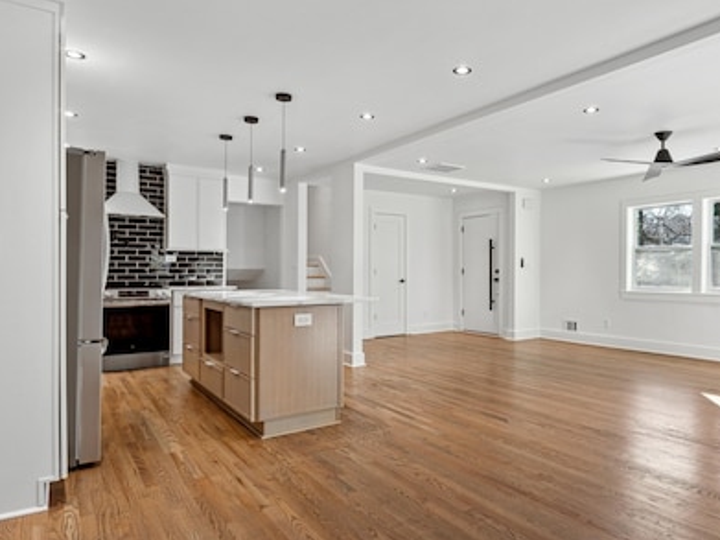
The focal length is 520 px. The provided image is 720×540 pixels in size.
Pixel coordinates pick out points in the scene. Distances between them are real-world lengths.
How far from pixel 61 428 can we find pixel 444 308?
7360mm

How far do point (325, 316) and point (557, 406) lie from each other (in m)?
2.05

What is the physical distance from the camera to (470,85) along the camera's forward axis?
389cm

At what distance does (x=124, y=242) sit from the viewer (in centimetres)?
691

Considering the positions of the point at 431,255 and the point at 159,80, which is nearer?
the point at 159,80

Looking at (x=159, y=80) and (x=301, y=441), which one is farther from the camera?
(x=159, y=80)

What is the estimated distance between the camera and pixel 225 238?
7392 millimetres

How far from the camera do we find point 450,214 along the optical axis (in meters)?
9.47

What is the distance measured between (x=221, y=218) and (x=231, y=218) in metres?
0.80

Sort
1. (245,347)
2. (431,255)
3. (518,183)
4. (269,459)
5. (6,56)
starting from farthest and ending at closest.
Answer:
1. (431,255)
2. (518,183)
3. (245,347)
4. (269,459)
5. (6,56)

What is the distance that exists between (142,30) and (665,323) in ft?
21.9

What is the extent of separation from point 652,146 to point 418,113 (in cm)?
277

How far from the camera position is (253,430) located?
12.1ft

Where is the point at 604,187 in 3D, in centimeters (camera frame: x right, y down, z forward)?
(367, -123, 732)

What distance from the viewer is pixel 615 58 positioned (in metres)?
3.24

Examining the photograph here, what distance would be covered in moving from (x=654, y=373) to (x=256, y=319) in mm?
4400

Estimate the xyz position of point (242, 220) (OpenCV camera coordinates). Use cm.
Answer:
(-175, -75, 827)

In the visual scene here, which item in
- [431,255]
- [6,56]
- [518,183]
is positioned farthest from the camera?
[431,255]

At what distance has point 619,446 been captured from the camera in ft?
10.1

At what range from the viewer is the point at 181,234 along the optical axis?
23.2 ft

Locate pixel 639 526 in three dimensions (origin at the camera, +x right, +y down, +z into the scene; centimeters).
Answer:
(123, 112, 208)

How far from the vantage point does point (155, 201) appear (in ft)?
23.3
